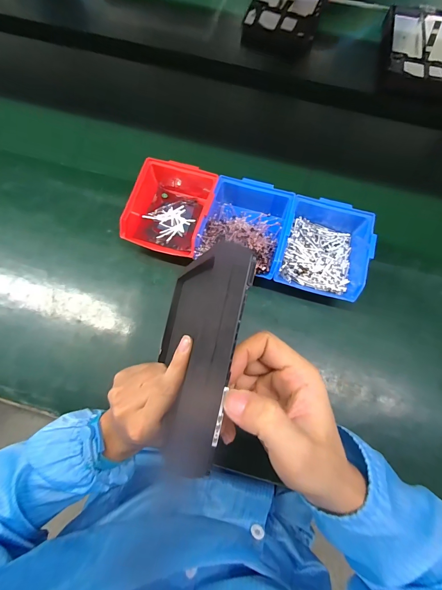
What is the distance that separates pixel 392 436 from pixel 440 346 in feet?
0.517

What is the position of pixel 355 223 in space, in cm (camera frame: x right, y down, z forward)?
(22.1, -11.7, 47.0)

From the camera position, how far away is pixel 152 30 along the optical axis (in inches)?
35.48

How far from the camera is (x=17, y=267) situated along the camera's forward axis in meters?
0.465

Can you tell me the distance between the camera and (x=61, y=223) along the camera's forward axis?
1.598 ft

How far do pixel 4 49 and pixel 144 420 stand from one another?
1.258 meters

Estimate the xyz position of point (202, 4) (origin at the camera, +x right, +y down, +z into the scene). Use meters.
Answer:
(-0.053, -0.823, 0.811)

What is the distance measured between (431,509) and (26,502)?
1.361ft

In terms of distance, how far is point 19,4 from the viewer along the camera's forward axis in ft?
3.466

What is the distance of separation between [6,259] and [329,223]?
533mm

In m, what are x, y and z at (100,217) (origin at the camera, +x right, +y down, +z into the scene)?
(-0.203, -0.131, 0.484)

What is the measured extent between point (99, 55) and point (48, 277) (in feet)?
3.156

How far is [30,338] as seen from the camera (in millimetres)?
426

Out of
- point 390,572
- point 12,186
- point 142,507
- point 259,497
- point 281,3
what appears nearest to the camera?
point 390,572

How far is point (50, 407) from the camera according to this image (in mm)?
404

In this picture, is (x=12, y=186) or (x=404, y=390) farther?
(x=12, y=186)

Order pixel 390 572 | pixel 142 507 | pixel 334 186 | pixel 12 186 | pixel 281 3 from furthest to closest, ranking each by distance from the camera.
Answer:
pixel 334 186 → pixel 281 3 → pixel 12 186 → pixel 142 507 → pixel 390 572

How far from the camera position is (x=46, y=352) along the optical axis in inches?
16.43

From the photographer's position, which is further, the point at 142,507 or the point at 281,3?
the point at 281,3

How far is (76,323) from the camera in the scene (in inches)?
17.17

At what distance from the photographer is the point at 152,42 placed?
0.931m

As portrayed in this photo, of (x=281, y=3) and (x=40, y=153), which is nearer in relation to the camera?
(x=40, y=153)

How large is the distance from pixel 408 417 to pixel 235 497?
280 mm
